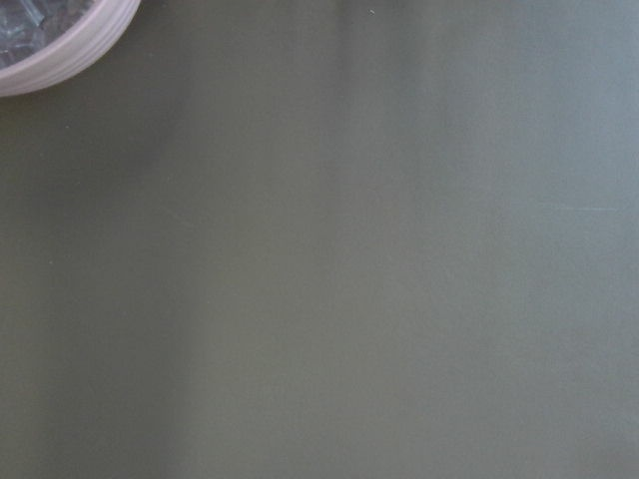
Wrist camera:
Input: What depth does the camera see the spot at (347,128) at? Measure in centimetres.
Output: 30.7cm
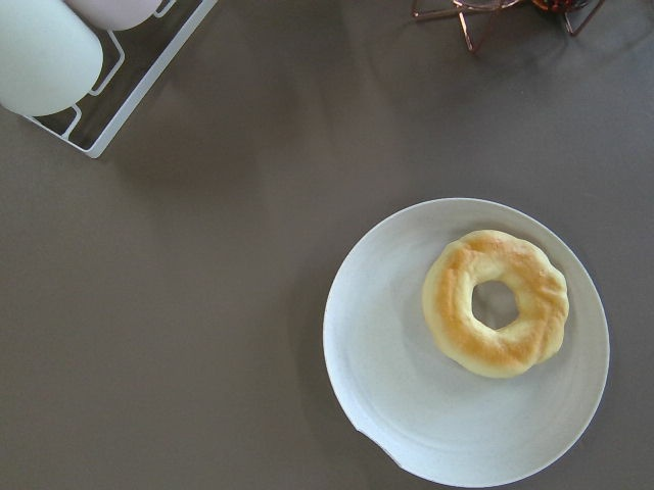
Input: What depth does the camera see the spot at (84,198) at? Measure in centimetres.
Output: 37.6cm
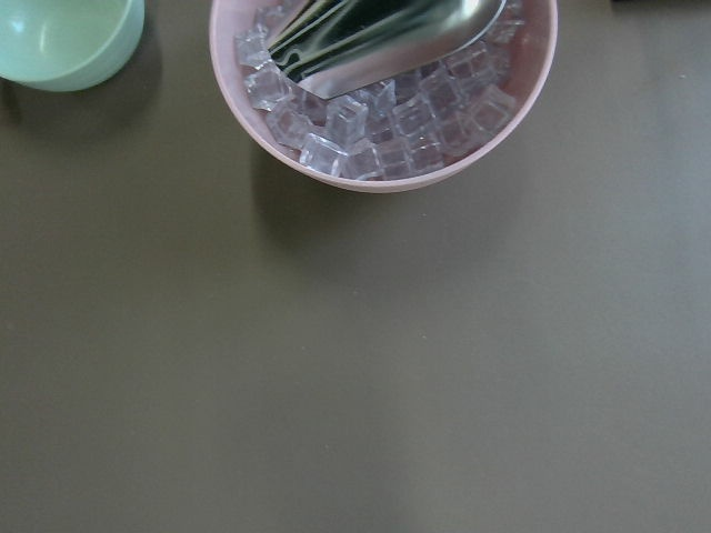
Input: What depth does the camera see the spot at (91,354) at? Measure in centimetres.
Output: 37.6cm
